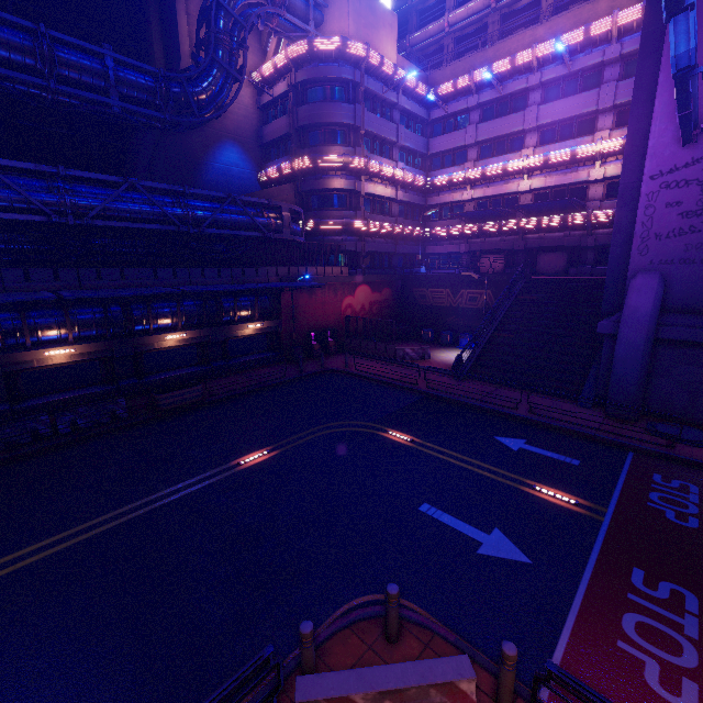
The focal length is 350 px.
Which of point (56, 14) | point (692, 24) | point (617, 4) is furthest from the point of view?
point (56, 14)

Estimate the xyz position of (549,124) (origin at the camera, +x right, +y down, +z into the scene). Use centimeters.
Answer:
(1558, -1783, 2762)

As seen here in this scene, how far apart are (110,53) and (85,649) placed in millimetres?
24239

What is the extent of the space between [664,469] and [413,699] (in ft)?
38.5

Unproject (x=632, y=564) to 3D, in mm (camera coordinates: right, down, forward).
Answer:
(6353, 4812, 7957)

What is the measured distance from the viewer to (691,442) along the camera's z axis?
1286 cm

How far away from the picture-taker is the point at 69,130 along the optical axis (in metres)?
31.6

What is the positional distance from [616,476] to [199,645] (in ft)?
40.7

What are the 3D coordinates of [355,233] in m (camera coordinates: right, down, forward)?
(0.33, -9.98, 29.72)

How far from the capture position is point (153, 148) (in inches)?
1008

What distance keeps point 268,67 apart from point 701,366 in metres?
34.2

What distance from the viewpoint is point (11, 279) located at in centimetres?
1482

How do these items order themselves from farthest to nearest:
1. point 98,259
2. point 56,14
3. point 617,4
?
1. point 56,14
2. point 617,4
3. point 98,259

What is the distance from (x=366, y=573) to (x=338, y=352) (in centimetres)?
2114

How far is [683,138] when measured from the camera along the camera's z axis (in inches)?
466

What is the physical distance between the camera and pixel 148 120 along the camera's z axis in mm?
20016

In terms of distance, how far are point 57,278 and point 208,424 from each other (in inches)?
377

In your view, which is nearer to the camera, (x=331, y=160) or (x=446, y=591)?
(x=446, y=591)

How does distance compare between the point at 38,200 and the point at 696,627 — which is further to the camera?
the point at 38,200

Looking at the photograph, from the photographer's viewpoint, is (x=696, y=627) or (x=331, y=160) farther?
(x=331, y=160)

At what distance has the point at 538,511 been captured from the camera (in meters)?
9.73

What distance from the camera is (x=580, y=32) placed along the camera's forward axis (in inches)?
972

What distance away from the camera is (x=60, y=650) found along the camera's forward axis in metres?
6.28
